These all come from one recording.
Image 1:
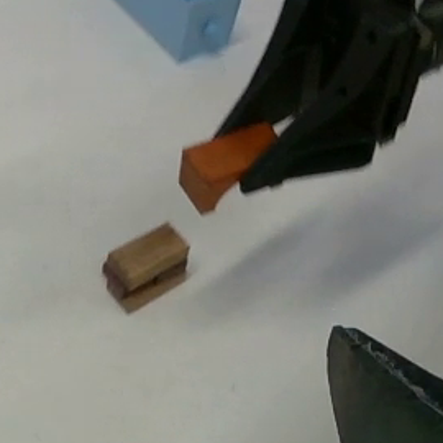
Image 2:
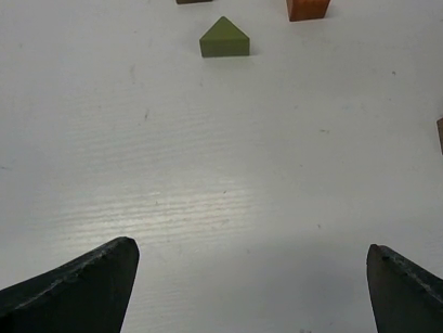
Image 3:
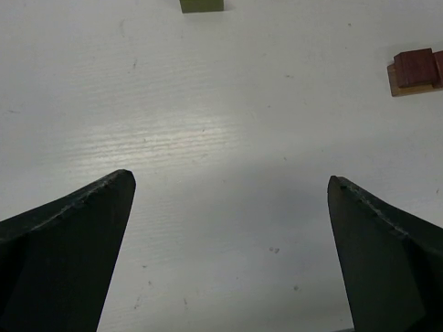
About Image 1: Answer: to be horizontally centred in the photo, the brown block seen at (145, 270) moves right.
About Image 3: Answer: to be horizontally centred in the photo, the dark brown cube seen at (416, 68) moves left.
